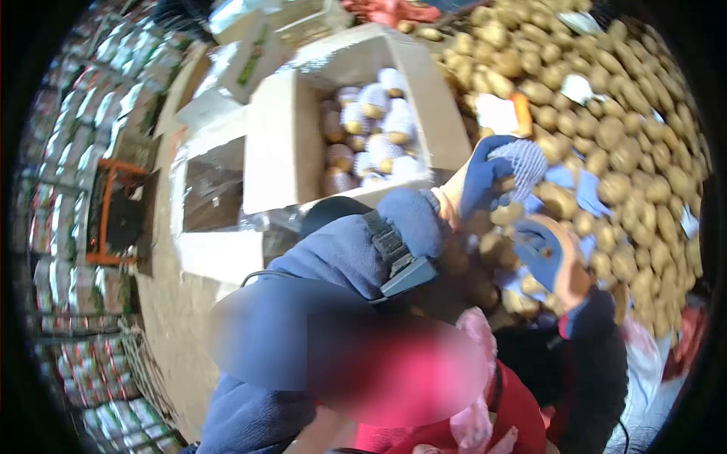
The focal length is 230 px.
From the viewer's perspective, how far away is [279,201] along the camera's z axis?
1.592 ft

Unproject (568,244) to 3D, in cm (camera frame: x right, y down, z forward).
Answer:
(24.6, 1.3, 19.8)

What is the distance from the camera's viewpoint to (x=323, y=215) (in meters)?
0.405

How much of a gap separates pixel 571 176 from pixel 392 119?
55.3 centimetres

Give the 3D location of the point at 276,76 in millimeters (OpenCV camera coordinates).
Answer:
(-255, -458, 527)

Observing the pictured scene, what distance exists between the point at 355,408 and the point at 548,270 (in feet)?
0.901

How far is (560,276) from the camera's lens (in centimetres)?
21.2

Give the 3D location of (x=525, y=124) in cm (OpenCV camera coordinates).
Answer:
(43.0, -29.1, 46.0)

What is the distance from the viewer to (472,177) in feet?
0.837

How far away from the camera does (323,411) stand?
162mm

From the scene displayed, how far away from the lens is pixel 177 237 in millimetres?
675

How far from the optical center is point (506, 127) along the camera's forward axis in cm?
57.4

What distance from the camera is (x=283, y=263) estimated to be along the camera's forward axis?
284 millimetres

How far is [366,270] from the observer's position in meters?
0.265
